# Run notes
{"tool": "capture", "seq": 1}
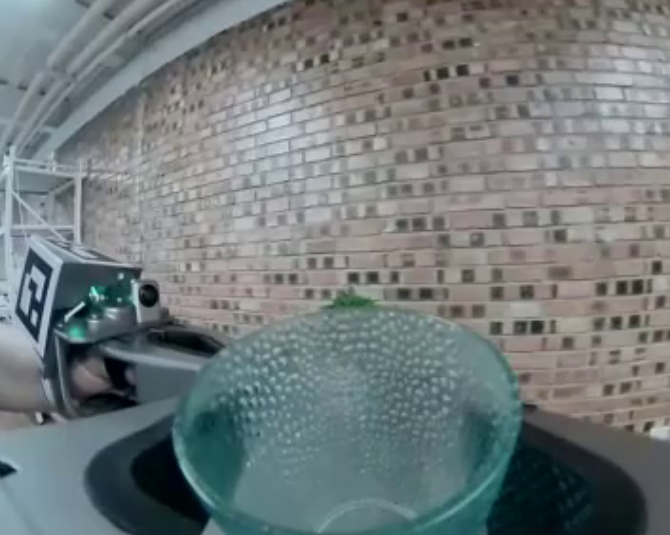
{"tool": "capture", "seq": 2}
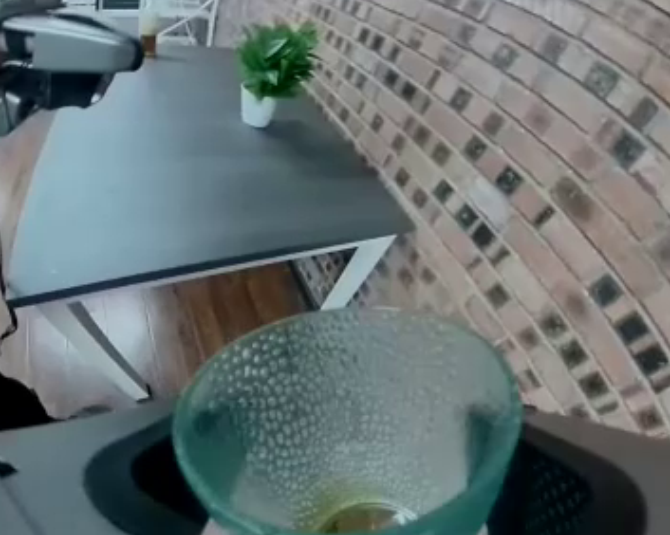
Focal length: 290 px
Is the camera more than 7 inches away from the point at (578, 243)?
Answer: Yes.
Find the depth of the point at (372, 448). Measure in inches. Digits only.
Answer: 4.2
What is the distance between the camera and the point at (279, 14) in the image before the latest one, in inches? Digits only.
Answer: 42.1
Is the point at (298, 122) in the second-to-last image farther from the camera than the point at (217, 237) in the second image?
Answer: Yes.
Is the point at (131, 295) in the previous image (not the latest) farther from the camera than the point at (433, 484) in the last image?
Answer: Yes.
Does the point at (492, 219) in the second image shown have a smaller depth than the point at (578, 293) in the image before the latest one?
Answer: Yes.
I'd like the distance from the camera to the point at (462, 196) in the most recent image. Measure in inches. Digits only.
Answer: 21.9
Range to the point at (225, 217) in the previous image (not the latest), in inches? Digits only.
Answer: 49.4
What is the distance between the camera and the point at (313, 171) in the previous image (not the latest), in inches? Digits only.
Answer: 41.9
